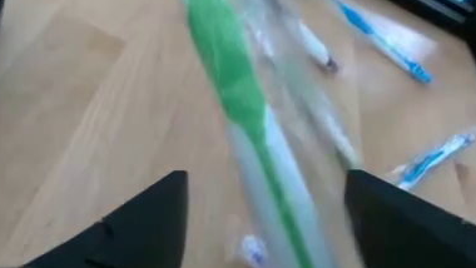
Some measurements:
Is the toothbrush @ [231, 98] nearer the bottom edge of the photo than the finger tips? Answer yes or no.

No.

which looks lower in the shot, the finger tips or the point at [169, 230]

In the shot, the point at [169, 230] appears lower than the finger tips.

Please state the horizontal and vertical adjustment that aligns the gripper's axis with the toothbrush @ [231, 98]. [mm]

Shift 8 mm left and 29 mm down.

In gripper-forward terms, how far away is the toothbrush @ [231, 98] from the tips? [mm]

Estimated 163 mm.

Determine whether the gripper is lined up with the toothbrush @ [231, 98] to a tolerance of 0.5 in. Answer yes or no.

No

